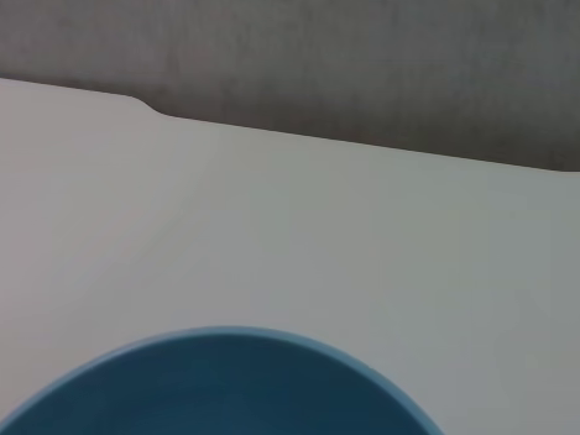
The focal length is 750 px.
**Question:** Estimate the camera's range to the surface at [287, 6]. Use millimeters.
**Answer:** approx. 556 millimeters

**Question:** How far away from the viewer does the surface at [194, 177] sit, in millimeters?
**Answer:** approx. 526 millimeters

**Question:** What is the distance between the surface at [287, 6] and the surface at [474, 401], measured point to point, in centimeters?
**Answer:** approx. 33.1 centimeters

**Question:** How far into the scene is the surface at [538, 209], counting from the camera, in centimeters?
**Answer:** approx. 47.1 centimeters

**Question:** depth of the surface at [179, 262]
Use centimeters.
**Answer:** approx. 44.5 centimeters

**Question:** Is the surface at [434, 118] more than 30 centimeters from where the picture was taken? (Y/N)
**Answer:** Y

